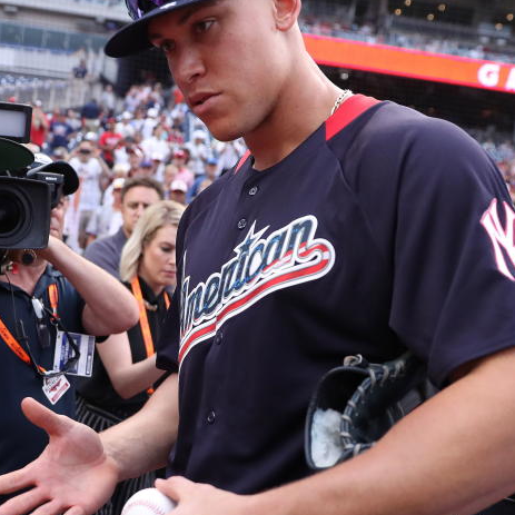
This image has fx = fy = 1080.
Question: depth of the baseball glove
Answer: roughly 1.36 m

